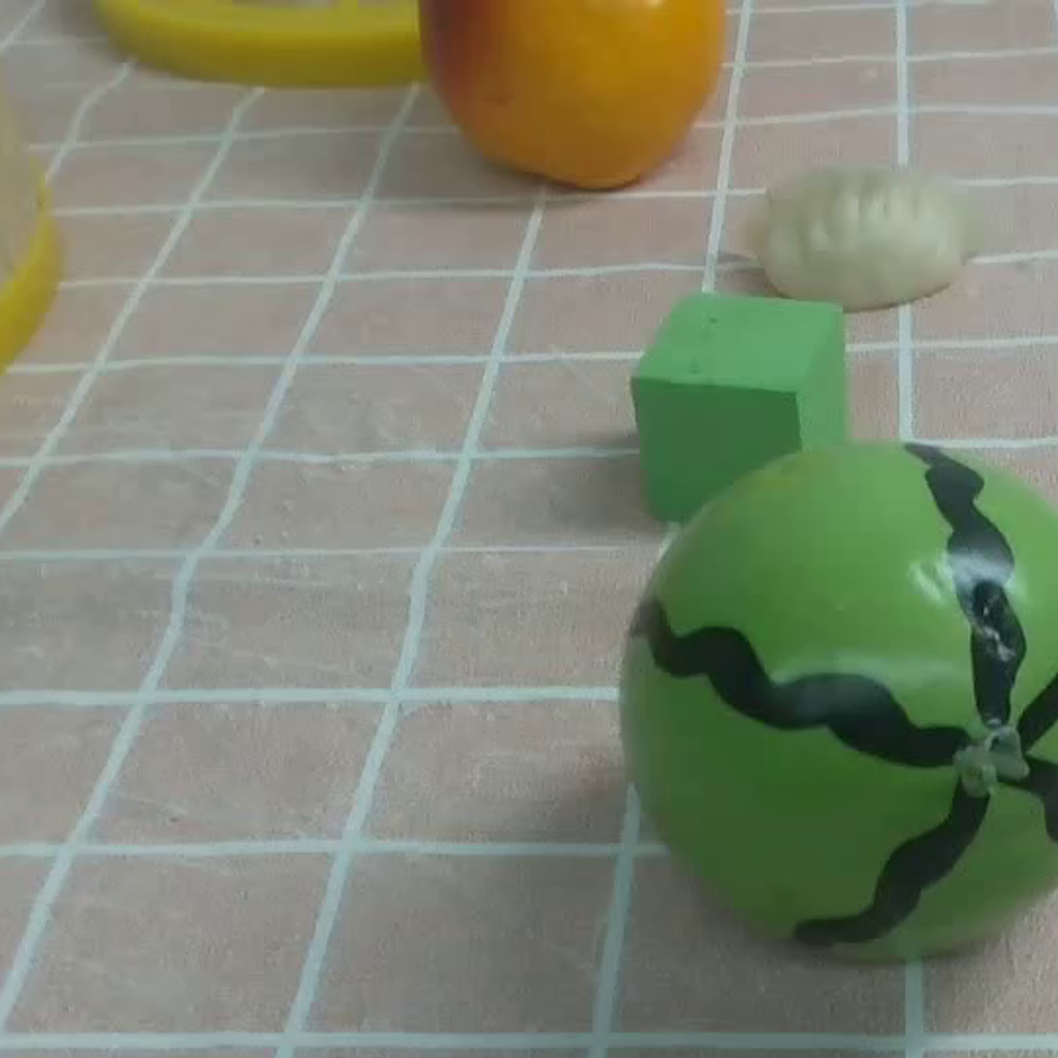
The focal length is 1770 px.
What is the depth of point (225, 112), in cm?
52.9
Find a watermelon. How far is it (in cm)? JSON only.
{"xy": [877, 703], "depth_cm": 22.7}
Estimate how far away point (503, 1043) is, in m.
0.272
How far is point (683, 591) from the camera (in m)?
0.244
